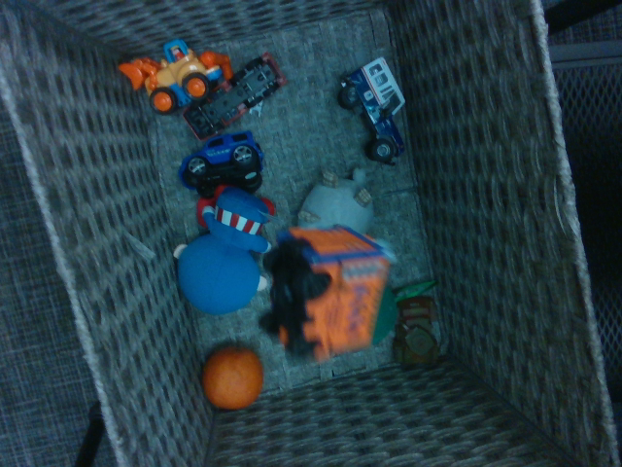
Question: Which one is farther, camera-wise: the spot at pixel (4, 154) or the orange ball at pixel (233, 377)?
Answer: the spot at pixel (4, 154)

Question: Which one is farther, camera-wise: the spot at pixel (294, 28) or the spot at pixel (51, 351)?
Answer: the spot at pixel (51, 351)

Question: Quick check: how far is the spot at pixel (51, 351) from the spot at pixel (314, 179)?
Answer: 14.7 inches

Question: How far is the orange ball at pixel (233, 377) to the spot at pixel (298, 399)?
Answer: 2.2 inches

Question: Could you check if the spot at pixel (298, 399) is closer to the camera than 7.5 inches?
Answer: no

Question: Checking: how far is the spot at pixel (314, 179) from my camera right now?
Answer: 17.5 inches

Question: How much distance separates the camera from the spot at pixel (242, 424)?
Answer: 16.9 inches

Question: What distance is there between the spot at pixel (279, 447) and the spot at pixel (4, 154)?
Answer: 16.1 inches

